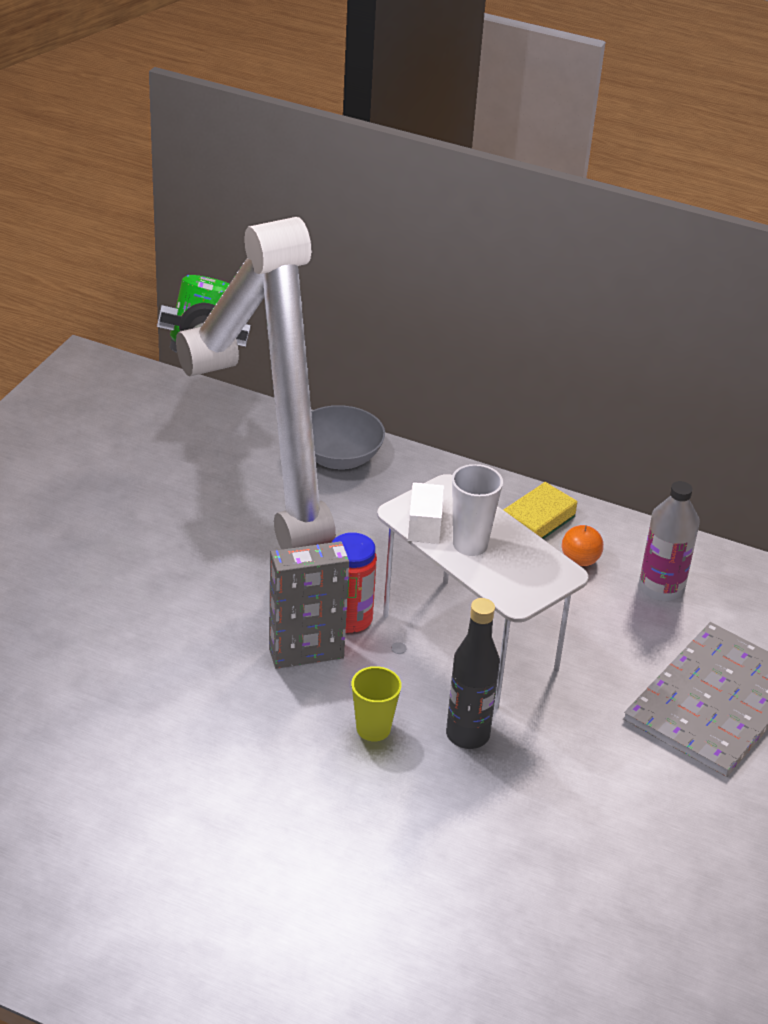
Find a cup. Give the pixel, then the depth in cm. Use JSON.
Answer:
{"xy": [375, 701], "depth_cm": 227.5}

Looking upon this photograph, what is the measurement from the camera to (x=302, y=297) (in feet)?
10.402

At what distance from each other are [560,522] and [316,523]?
0.435 metres

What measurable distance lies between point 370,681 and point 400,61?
4.896 feet

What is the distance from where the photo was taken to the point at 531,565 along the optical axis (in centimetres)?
234.4

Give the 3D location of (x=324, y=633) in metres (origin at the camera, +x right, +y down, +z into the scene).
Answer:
(-0.082, 0.167, 2.412)

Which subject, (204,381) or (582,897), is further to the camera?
(204,381)

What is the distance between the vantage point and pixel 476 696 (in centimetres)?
227.1

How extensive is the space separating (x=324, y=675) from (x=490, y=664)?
28.5 centimetres

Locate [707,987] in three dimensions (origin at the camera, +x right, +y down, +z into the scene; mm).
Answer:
(380, 559, 2061)

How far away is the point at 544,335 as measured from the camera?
2.997m

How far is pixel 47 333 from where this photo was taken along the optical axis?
4.195m

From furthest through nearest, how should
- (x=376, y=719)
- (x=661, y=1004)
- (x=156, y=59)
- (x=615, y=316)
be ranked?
(x=156, y=59) → (x=615, y=316) → (x=376, y=719) → (x=661, y=1004)

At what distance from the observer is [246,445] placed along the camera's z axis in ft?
9.247

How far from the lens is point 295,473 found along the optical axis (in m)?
2.416

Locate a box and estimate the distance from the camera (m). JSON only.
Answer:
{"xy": [425, 513], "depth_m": 2.343}

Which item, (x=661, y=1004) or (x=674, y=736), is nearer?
(x=661, y=1004)

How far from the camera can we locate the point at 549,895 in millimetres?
2153

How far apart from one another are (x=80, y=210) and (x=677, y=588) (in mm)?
2580
